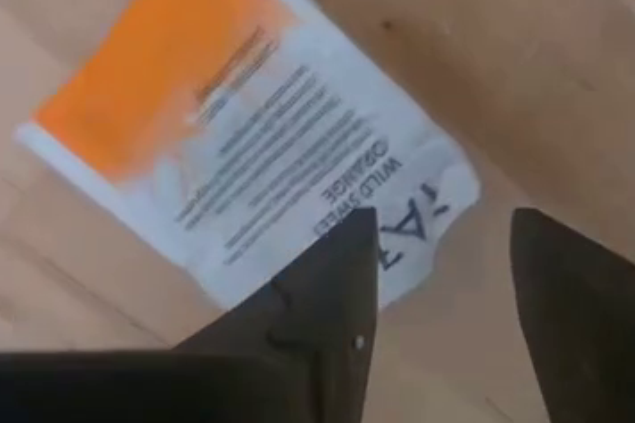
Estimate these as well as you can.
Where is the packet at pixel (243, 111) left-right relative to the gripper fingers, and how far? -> 41 millimetres to the left
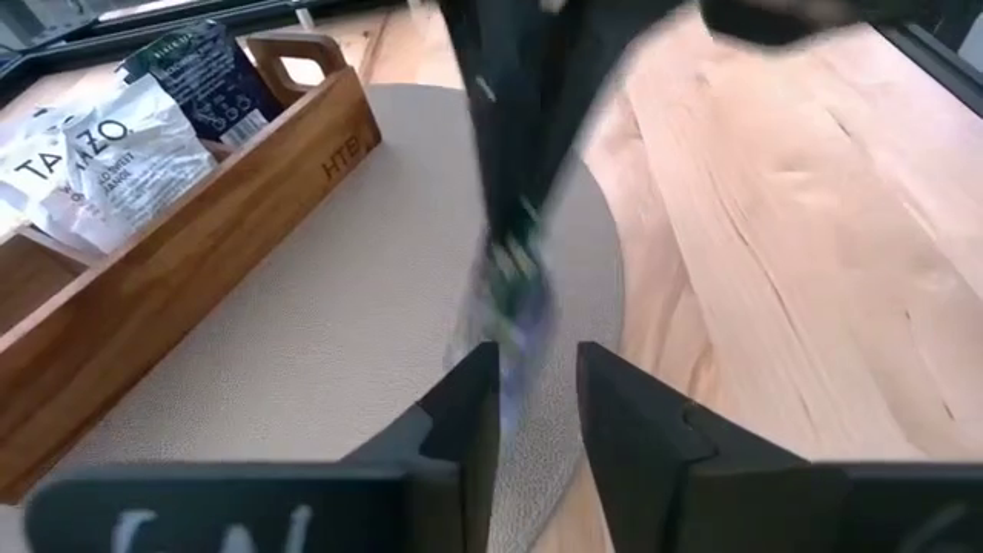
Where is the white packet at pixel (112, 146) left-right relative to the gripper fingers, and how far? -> 173 millimetres to the left
